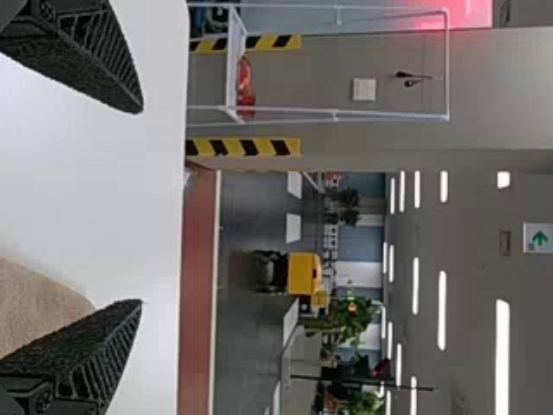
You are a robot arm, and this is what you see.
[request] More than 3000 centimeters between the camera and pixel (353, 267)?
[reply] No.
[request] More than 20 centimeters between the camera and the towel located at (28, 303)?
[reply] Yes.
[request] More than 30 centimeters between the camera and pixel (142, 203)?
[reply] Yes.
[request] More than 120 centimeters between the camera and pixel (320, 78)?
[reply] Yes.
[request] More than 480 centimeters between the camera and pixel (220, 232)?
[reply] No.
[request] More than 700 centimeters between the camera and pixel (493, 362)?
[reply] No.
